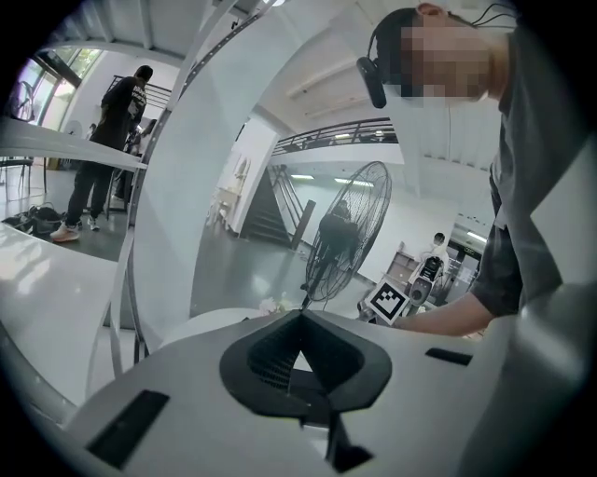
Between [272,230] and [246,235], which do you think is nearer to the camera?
[246,235]

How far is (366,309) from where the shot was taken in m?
0.245

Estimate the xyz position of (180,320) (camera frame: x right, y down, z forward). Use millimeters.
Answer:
(-495, 346, 438)

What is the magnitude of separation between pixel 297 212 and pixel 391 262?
2.613 metres

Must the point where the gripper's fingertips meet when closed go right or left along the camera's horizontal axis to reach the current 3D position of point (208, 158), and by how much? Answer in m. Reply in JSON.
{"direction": "left", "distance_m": 0.276}

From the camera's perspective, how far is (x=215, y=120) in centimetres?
30.5

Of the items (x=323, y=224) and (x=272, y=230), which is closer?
(x=323, y=224)

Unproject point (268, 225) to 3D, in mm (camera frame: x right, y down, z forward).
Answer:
(-696, -318, 3245)

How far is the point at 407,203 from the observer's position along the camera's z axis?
2.673m

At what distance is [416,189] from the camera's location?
2419mm

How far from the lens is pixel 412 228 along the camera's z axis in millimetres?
2576

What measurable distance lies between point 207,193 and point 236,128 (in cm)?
23.1

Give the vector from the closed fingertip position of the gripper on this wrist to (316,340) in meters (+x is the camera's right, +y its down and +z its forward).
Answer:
(0.005, 0.016, -0.027)

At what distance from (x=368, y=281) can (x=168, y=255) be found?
11.917 ft

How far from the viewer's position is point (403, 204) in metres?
2.725

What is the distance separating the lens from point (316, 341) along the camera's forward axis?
3.27 inches

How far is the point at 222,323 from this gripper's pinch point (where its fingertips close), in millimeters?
388

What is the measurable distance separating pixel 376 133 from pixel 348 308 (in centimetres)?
372.2

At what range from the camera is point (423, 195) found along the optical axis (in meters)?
2.456

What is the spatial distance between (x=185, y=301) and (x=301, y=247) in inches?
125.15

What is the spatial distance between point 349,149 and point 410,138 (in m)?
1.498

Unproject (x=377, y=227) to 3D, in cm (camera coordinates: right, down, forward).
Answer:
(46.0, -6.7, 74.6)

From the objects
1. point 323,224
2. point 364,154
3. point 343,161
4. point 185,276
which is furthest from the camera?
point 343,161

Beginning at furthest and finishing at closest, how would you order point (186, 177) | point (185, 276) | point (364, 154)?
1. point (364, 154)
2. point (185, 276)
3. point (186, 177)

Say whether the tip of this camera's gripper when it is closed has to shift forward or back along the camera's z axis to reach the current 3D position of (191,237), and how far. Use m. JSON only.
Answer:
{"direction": "forward", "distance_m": 0.284}

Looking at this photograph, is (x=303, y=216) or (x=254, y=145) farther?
(x=303, y=216)

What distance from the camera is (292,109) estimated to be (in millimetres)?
4074
